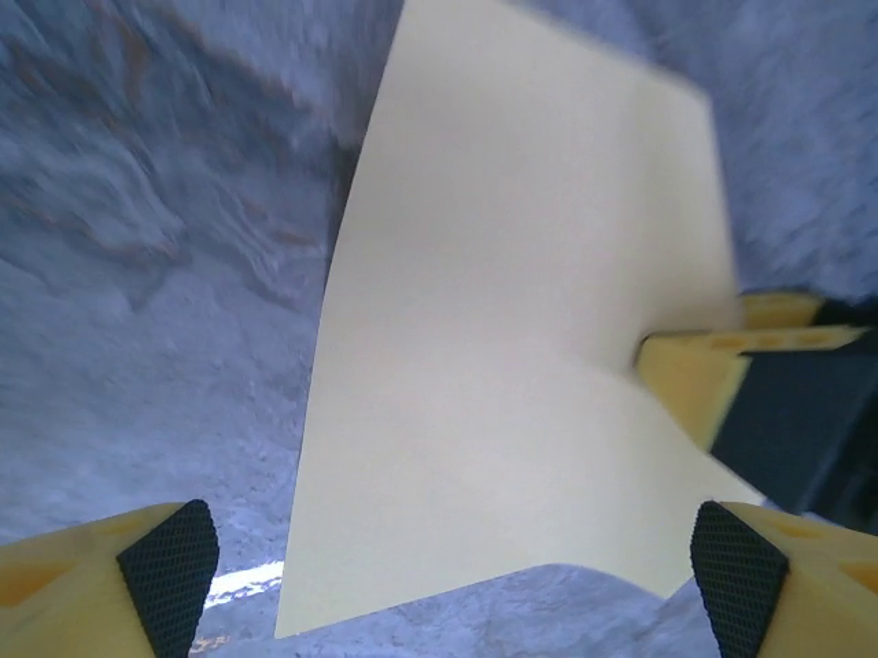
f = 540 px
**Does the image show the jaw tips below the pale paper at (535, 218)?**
yes

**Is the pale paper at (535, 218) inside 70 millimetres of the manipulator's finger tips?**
no

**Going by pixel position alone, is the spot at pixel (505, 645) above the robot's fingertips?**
no

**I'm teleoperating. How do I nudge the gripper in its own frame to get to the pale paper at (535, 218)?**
right by 31 millimetres; up by 23 millimetres; forward by 131 millimetres

